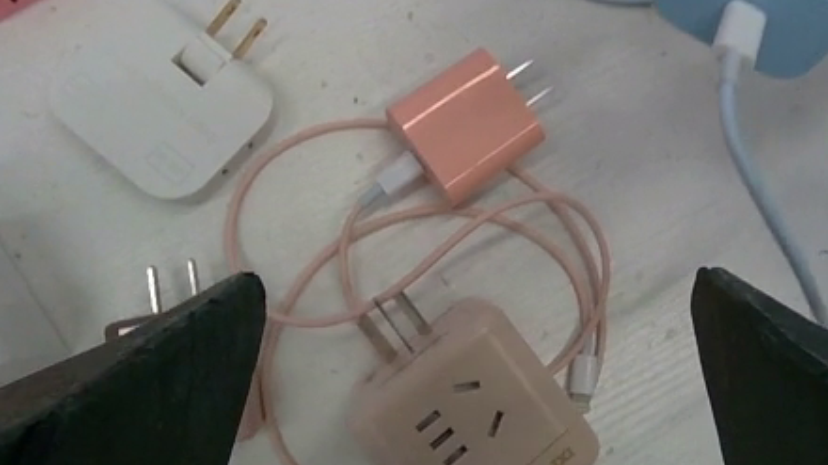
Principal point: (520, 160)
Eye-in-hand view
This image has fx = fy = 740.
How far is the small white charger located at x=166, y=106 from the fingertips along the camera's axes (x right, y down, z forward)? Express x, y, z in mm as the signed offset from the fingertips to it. (-114, -43, 103)
